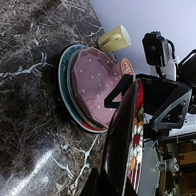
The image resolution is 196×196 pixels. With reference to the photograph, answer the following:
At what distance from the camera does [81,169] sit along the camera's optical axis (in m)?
0.28

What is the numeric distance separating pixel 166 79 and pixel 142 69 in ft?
1.45

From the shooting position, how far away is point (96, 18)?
1.739ft

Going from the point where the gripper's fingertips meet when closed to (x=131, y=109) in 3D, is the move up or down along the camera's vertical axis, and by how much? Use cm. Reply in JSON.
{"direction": "up", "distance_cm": 4.8}

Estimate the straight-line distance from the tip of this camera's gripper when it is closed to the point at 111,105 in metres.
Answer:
0.14

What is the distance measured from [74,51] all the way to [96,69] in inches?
2.89

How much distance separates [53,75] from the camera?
0.912 ft

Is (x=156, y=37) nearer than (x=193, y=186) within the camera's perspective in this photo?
Yes

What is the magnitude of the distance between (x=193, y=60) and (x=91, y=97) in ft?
0.72

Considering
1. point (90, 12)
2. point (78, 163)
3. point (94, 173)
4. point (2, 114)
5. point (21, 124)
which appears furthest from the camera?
point (90, 12)

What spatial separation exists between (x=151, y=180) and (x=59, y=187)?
2.044 ft

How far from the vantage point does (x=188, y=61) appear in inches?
9.23

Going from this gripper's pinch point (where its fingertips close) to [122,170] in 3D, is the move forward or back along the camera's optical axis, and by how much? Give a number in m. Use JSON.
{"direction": "back", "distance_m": 0.031}

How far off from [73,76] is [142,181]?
554mm

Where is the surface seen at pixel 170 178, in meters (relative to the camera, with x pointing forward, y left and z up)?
(2.678, -1.714, -1.941)

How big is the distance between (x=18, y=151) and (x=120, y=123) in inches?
7.20

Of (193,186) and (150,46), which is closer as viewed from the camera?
(150,46)

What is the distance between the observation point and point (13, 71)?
0.664 ft

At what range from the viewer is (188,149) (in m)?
4.84

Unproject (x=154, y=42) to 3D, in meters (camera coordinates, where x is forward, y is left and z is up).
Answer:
(0.187, -0.084, 0.084)

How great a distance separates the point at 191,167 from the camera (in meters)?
4.06

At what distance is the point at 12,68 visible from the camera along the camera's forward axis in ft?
0.66

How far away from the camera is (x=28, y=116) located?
0.21 meters

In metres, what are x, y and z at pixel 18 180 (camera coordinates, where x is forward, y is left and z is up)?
(0.162, 0.121, -0.122)

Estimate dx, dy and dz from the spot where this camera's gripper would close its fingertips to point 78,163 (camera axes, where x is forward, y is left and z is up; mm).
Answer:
(182, 48, -85)

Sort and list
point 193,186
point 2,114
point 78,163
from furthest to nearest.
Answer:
point 193,186 → point 78,163 → point 2,114

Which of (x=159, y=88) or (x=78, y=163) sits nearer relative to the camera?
(x=159, y=88)
